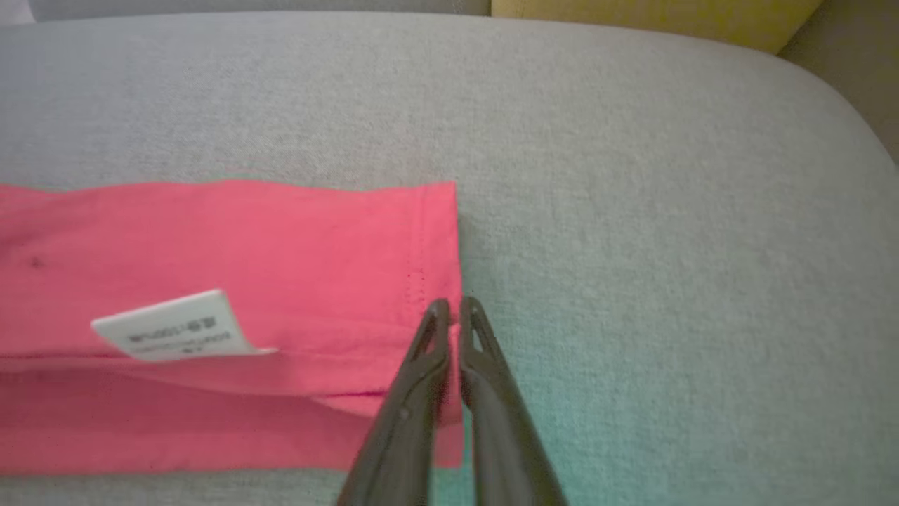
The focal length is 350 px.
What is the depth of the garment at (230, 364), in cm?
15.0
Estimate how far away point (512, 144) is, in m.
0.185
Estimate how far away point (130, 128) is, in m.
0.186
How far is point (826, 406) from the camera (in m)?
0.138
